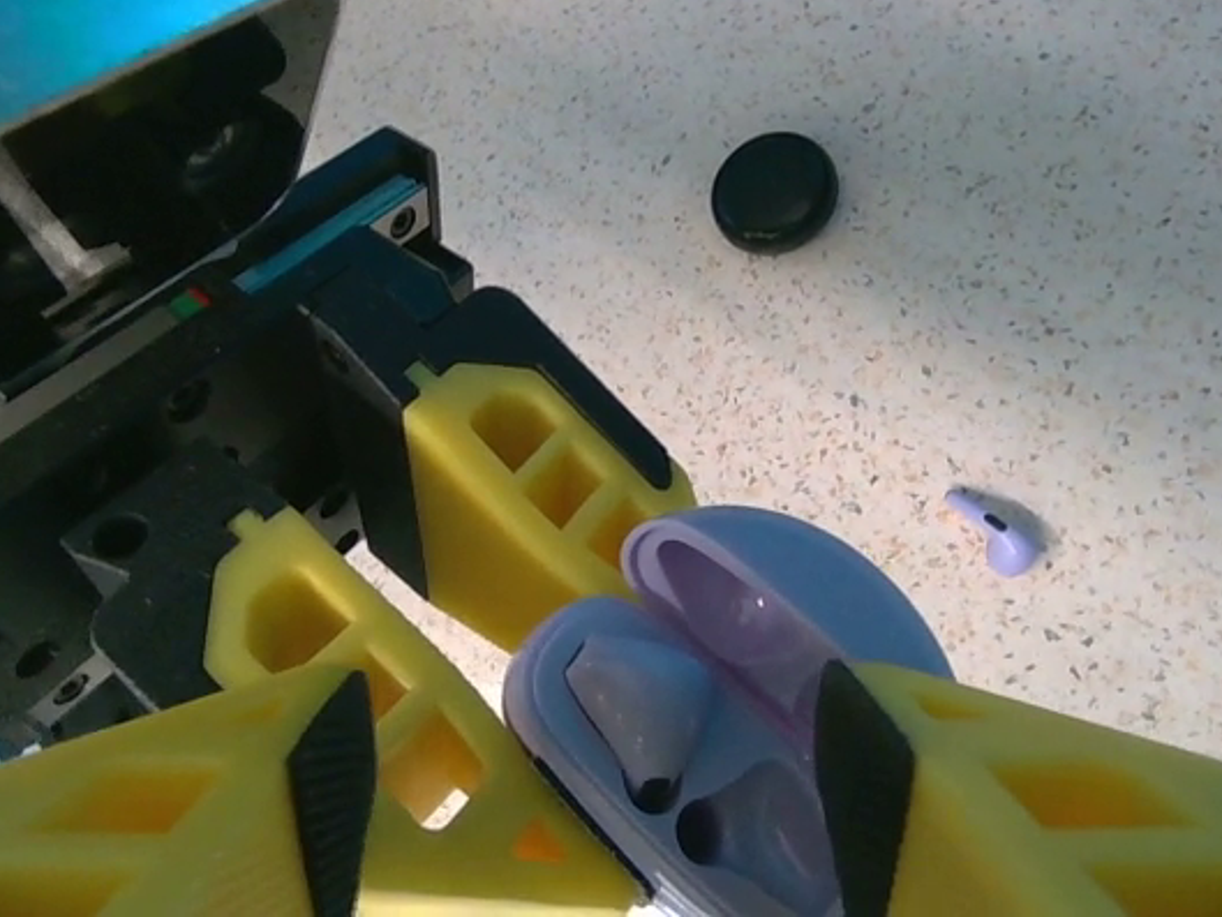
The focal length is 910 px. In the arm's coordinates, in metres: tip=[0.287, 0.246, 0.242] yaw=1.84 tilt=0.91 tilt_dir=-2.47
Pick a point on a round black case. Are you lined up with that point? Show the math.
Round black case: pixel (775, 192)
Spot straight below the gripper: (630, 707)
Gap right in the picture ≈ -0.027 m (measured parallel to the ground, though from here the point appears right of the landing spot)
Gap up in the picture ≈ 0.181 m
Picture right, in the arm's axes = (cos(yaw), sin(yaw)) = (cos(1.84), sin(1.84)) = (-0.266, 0.964)
Picture up, in the arm's axes = (-sin(yaw), cos(yaw)) = (-0.964, -0.266)
Move = gap right * picture right + gap up * picture up = -0.027 * (-0.266, 0.964) + 0.181 * (-0.964, -0.266) = (-0.167, -0.074) m
New position = tip + move = (0.287, 0.246) + (-0.167, -0.074) = (0.120, 0.172) m
Distance to move = sqrt((-0.167)^2 + (-0.074)^2) = 0.183 m
Lined up (within 0.02 m)? 0.183 >= 0.02, so no
